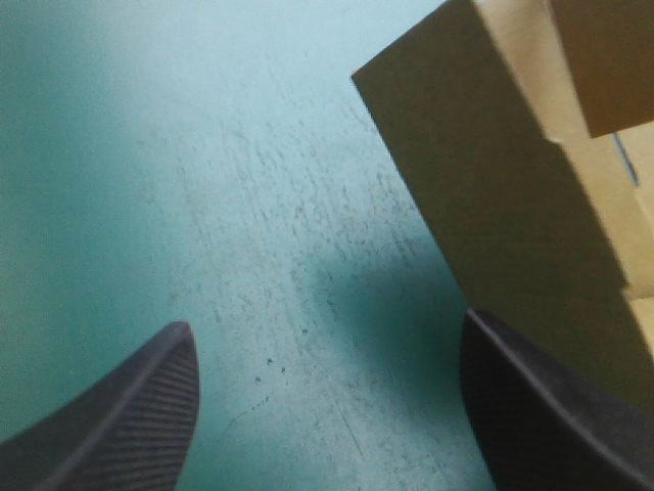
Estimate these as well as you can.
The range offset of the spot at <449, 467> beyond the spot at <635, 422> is 24.3 centimeters.
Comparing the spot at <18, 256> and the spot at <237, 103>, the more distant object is the spot at <237, 103>.
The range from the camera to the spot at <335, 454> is 31.0 centimeters.
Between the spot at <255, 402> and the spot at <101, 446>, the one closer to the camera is the spot at <101, 446>.
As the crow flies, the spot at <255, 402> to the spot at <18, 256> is 18.7 centimeters.
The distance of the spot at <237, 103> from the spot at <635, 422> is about 39.7 centimeters.
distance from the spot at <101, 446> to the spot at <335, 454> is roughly 26.5 centimeters
